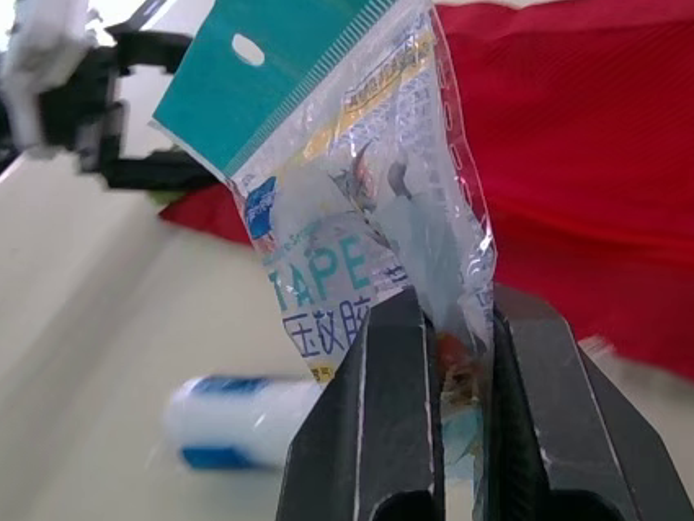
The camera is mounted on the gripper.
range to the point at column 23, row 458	13 inches.
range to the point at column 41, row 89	13 inches.
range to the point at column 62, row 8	13 inches.
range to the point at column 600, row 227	9 inches.
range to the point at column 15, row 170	26 inches.
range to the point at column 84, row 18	13 inches.
